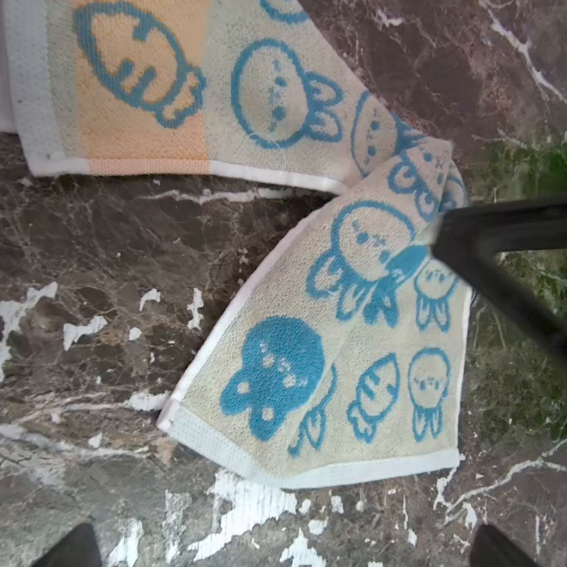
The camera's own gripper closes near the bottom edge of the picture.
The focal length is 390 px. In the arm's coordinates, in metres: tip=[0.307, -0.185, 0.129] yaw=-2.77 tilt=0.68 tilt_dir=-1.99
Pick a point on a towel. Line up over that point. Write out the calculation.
Towel: at (148, 79)
Where the gripper would land: (159, 430)
Gap right in the image ≈ -0.007 m
Gap up in the image ≈ 0.162 m
Image right, in the arm's axes = (cos(yaw), sin(yaw)) = (cos(-2.77), sin(-2.77)) = (-0.932, -0.363)
Image up, in the arm's axes = (-sin(yaw), cos(yaw)) = (0.363, -0.932)
Move = gap right · image right + gap up · image up = -0.007 · (-0.932, -0.363) + 0.162 · (0.363, -0.932) = (0.065, -0.148) m
Target = tip + move = (0.307, -0.185) + (0.065, -0.148) = (0.372, -0.333) m
Distance to move = √(0.065² + (-0.148)²) = 0.162 m
Lined up before the move (within 0.02 m)? 0.162 ≥ 0.02, so no
